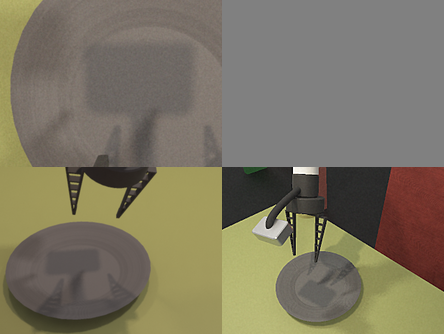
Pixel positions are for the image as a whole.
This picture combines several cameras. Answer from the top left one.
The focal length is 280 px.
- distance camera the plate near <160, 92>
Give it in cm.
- 21.9 cm.
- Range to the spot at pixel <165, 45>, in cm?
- 21.0 cm.
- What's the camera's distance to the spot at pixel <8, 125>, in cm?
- 27.4 cm.
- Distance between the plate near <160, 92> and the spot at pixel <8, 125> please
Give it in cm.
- 15.0 cm.
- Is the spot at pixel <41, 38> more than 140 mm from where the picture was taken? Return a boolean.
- True
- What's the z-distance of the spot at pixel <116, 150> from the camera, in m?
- 0.241 m.
